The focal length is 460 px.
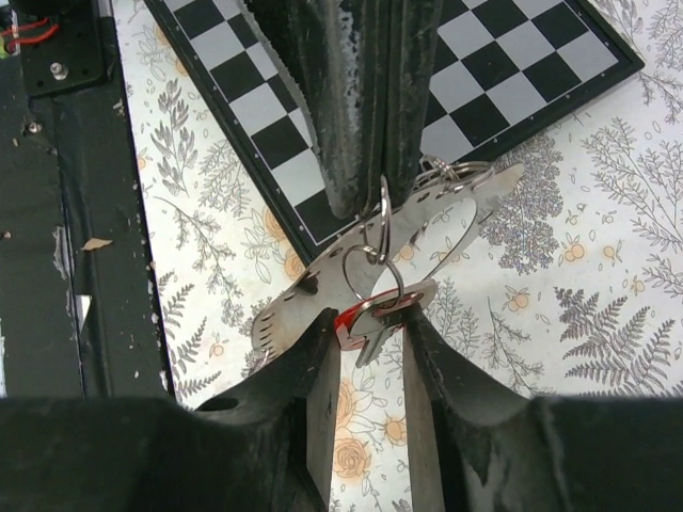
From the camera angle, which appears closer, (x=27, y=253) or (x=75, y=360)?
(x=75, y=360)

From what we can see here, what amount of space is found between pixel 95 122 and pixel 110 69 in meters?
0.051

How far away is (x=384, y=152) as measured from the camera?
9.1 centimetres

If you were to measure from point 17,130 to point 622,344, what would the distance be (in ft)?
1.724

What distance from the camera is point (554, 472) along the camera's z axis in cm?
3.2

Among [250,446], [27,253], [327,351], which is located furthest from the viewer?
[27,253]

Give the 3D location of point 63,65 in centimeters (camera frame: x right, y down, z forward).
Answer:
(-24.4, -16.8, 42.3)

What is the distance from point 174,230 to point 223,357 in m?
0.111

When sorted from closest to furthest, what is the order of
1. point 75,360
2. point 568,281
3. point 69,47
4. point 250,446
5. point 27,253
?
point 250,446 → point 568,281 → point 75,360 → point 27,253 → point 69,47

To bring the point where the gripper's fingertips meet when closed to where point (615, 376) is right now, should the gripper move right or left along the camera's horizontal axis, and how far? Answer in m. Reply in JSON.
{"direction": "right", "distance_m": 0.190}

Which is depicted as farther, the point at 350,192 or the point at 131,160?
the point at 131,160

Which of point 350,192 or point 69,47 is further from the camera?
point 69,47

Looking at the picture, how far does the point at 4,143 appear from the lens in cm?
41.6

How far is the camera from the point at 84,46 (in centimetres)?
42.7

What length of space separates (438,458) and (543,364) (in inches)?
11.79

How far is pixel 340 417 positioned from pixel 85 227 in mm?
258

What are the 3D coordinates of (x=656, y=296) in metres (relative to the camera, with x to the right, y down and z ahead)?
(0.238, 0.030, 0.330)

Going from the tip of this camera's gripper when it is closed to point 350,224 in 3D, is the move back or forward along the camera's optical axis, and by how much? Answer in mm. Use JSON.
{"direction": "forward", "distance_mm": 200}

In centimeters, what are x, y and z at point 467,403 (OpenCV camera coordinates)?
(2.0, 2.4, 7.2)

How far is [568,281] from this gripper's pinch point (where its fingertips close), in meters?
0.252

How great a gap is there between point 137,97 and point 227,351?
0.786 ft

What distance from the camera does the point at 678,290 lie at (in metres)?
0.329

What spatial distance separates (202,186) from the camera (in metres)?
0.390

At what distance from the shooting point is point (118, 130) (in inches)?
16.15

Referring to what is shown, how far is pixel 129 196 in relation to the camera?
394 millimetres

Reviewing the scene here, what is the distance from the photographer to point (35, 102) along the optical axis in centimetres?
42.3

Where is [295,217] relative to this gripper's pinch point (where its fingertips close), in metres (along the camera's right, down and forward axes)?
(-0.044, -0.049, 0.205)
